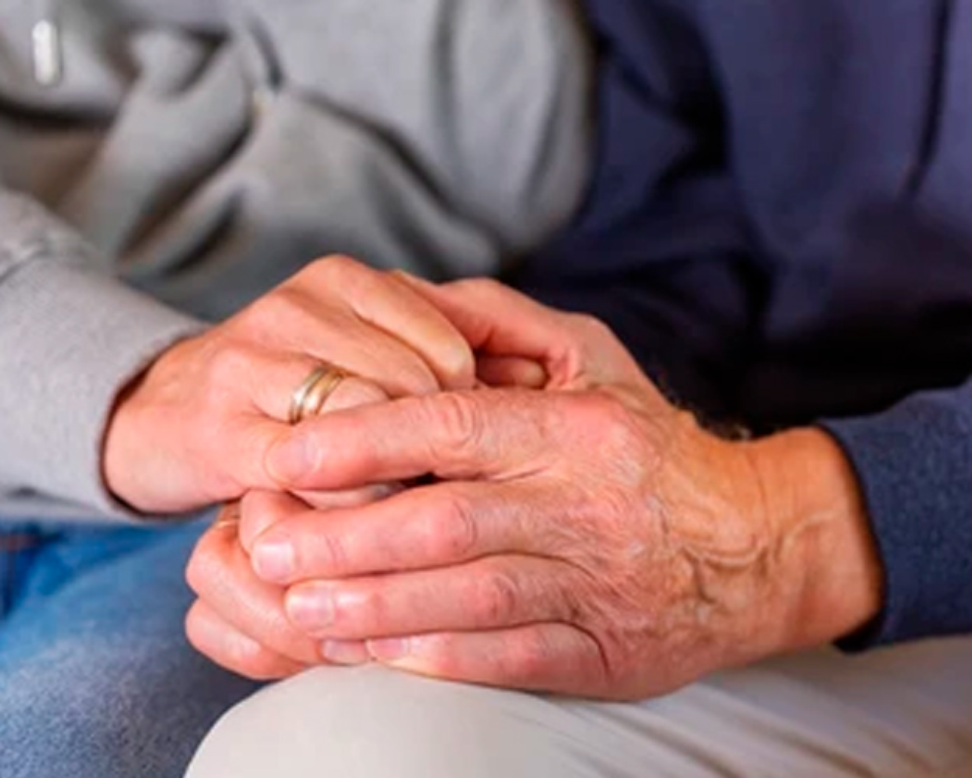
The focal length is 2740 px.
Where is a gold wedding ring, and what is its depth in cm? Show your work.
Pixel: (314, 392)
Edge pixels: (290, 422), (336, 367)
Size in pixels = √((336 − 290)² + (422 − 367)²) = 72 px
Real size ≈ 1.8 cm
Depth = focal length × real size / size in pixels = 2740 × 1.8 / 72 = 68.5 cm
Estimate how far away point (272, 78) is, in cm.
87.6
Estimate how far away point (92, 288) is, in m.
0.756
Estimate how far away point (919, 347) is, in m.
0.831
